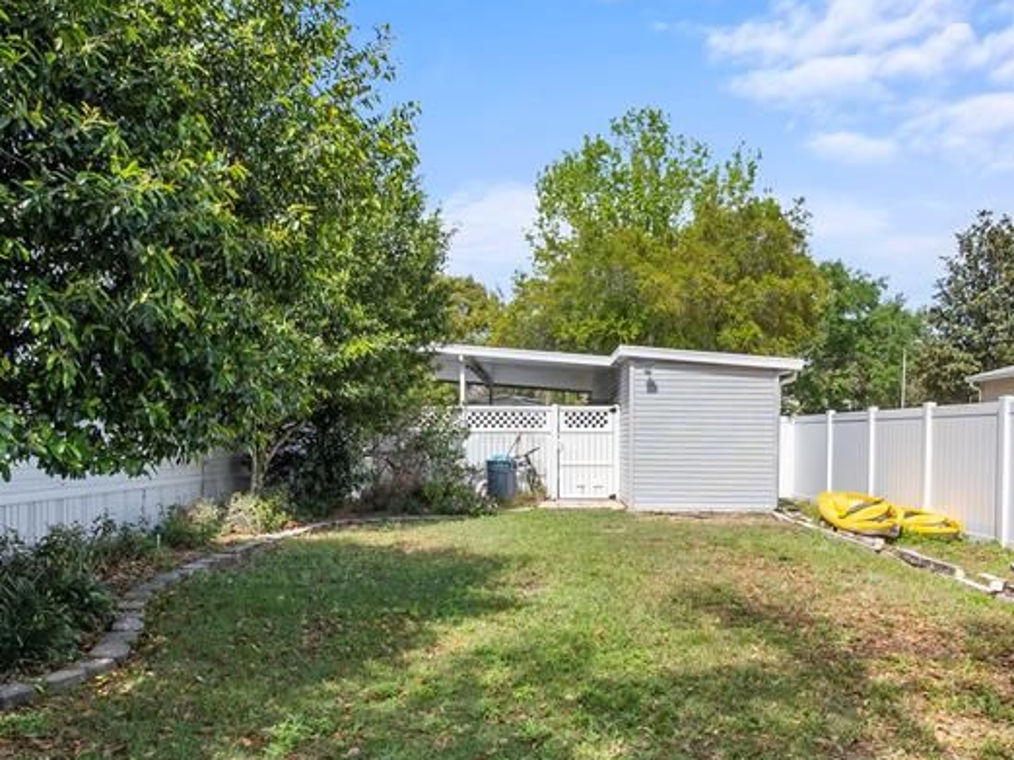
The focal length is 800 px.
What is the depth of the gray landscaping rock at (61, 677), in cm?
406.2
